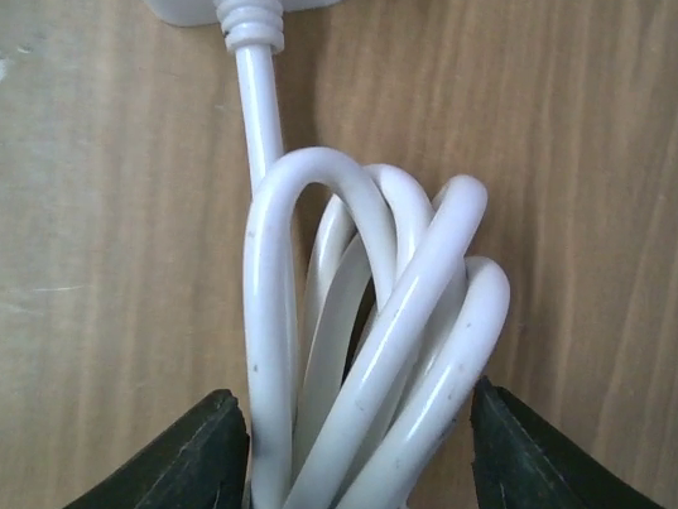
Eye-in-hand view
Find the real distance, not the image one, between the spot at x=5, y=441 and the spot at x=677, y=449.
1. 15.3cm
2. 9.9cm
1. 15.3cm
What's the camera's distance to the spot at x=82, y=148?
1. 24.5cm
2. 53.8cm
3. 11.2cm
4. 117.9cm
3. 11.2cm
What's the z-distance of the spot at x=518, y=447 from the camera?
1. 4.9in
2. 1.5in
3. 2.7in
3. 2.7in
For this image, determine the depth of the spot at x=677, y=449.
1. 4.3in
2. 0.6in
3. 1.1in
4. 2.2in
1. 4.3in
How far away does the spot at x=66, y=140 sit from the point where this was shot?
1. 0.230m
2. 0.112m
2. 0.112m
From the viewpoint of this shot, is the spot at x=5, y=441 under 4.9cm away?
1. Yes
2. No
2. No
